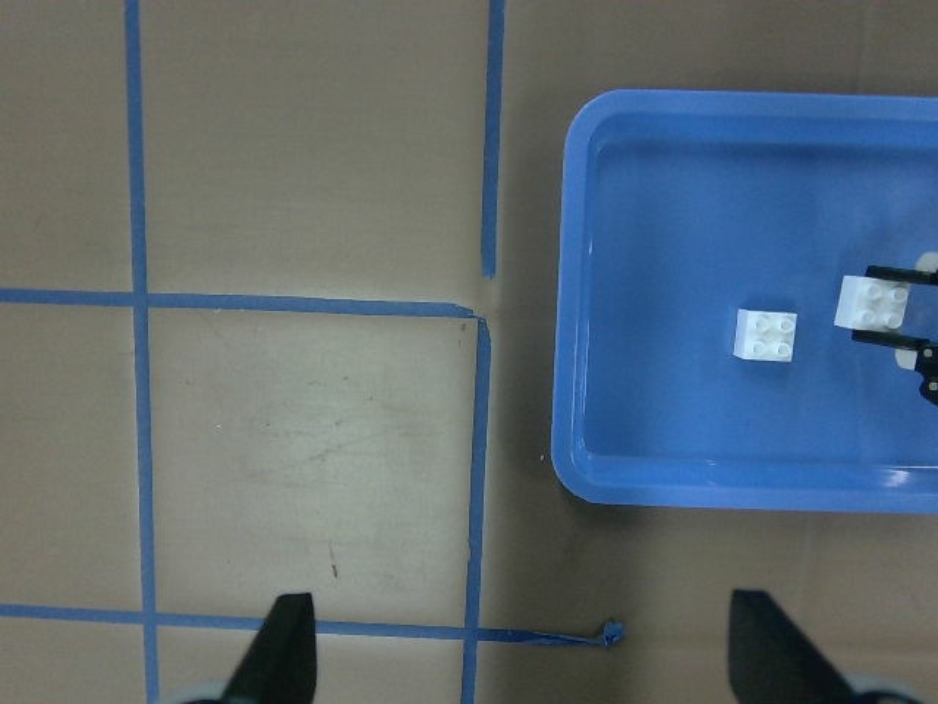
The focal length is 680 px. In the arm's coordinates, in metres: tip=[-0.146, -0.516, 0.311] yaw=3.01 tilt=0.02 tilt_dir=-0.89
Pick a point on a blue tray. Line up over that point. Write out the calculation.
Blue tray: pixel (714, 204)
Going straight down, the gripper lands at: (500, 390)
Error right in the image ≈ 0.145 m
Error up in the image ≈ 0.124 m
Image right, in the arm's axes = (cos(yaw), sin(yaw)) = (cos(3.01), sin(3.01)) = (-0.991, 0.131)
Image up, in the arm's axes = (-sin(yaw), cos(yaw)) = (-0.131, -0.991)
Move = error right × image right + error up × image up = 0.145 × (-0.991, 0.131) + 0.124 × (-0.131, -0.991) = (-0.160, -0.104) m
Target = tip + move = (-0.146, -0.516) + (-0.160, -0.104) = (-0.306, -0.620) m
Distance to move = √((-0.160)² + (-0.104)²) = 0.191 m
Already lined up (within 0.02 m)? 0.191 ≥ 0.02, so no
